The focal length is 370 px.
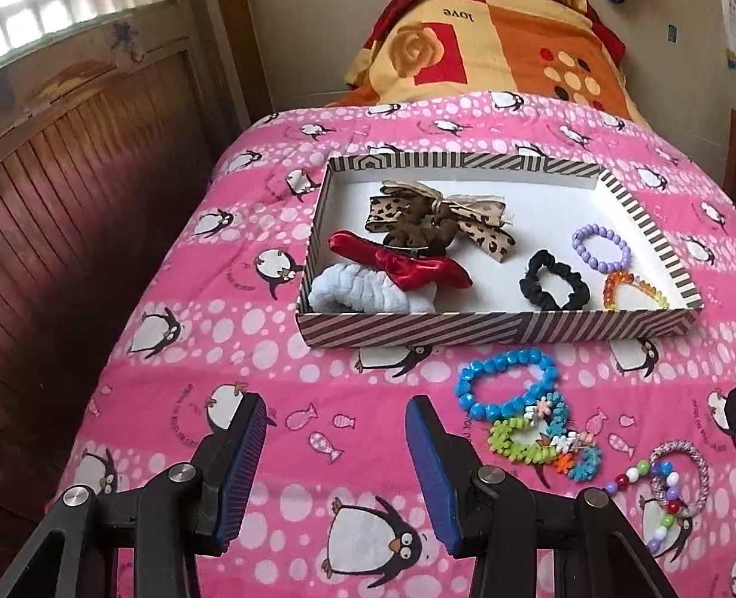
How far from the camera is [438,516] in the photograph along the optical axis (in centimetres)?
7.6

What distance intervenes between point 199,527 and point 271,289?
248 mm

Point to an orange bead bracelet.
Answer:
(635, 291)

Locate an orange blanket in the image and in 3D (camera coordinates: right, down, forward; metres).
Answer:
[488,39], at (0.226, -0.462, 0.516)

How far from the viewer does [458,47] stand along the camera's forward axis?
51.7 cm

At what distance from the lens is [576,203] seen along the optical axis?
0.361 metres

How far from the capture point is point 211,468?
0.076 m

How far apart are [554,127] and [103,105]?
0.625 metres

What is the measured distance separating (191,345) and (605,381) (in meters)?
0.309

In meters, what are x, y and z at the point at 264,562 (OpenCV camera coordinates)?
(-0.053, 0.142, 0.156)

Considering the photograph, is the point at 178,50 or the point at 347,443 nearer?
the point at 347,443

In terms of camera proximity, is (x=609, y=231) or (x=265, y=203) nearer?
(x=609, y=231)

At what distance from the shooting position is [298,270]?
12.30 inches

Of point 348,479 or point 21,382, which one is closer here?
point 348,479

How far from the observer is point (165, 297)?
0.292 meters

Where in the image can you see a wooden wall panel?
[9,213]

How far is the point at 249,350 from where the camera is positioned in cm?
25.7

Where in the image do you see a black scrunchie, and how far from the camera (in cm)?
(554,280), 28.4 cm

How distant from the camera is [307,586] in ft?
0.484

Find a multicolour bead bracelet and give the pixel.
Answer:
[656, 500]

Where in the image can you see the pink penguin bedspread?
(368, 554)

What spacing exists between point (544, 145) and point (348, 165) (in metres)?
0.268

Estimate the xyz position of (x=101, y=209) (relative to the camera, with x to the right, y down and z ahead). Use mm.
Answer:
(-334, -121, 371)
